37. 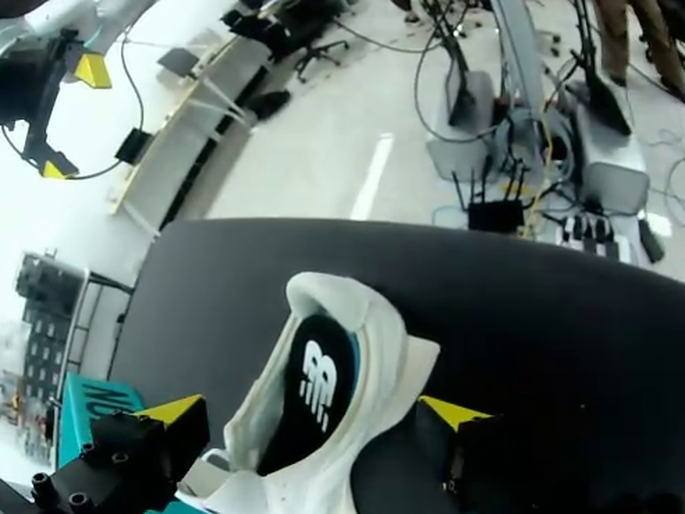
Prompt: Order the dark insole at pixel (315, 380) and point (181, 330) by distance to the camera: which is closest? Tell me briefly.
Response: Looks like the dark insole at pixel (315, 380).

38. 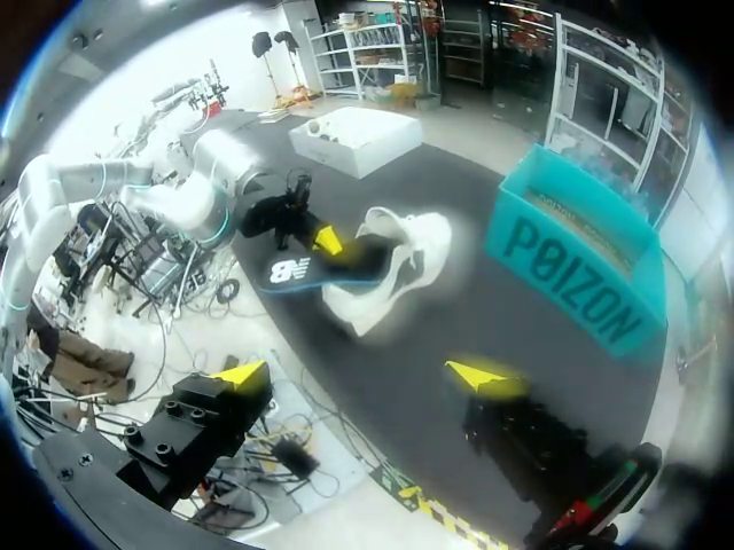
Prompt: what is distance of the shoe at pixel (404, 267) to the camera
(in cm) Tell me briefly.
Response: About 37.3 centimetres from the camera.

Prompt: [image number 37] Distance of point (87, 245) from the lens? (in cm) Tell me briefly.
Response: Roughly 196.1 centimetres.

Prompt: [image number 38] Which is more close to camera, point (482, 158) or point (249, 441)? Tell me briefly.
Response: Point (249, 441) is in front.

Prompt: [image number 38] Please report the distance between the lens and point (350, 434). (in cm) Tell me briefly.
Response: I'd say 88.8 centimetres.

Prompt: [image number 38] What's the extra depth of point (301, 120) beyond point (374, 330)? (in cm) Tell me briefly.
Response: Roughly 70.3 centimetres.

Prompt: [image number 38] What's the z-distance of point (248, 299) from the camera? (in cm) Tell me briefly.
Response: Around 144.2 centimetres.

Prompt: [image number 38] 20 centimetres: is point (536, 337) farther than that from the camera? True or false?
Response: True.

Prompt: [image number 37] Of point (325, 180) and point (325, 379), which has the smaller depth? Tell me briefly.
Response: Pretty sure it's point (325, 379).

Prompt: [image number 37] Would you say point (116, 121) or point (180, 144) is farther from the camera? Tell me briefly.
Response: I'd go with point (180, 144).

